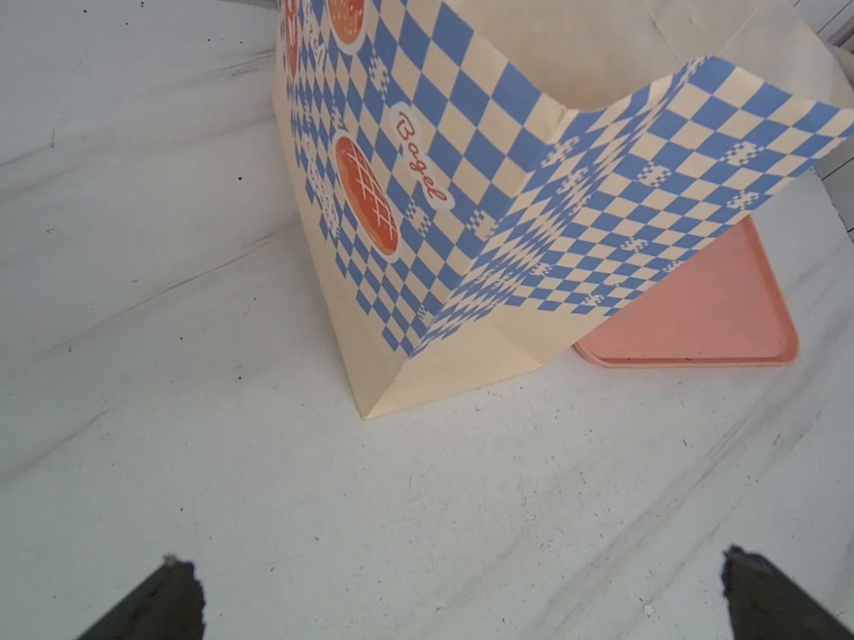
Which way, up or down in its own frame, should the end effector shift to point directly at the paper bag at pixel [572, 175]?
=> up
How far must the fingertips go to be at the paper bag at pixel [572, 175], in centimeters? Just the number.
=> 10.5
